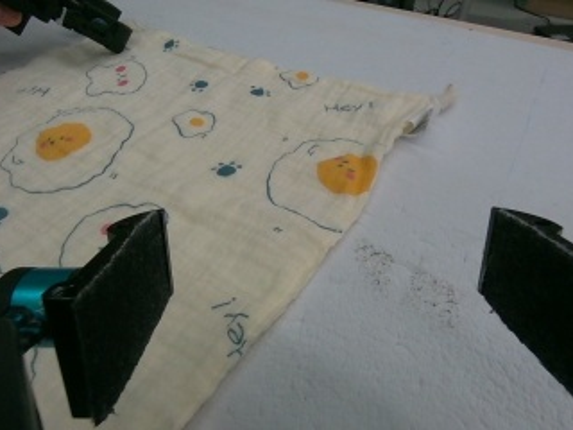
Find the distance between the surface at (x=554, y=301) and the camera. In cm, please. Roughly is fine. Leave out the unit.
8

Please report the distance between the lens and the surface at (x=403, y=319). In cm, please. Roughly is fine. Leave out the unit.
16

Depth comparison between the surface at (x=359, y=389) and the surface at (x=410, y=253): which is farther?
surface at (x=410, y=253)

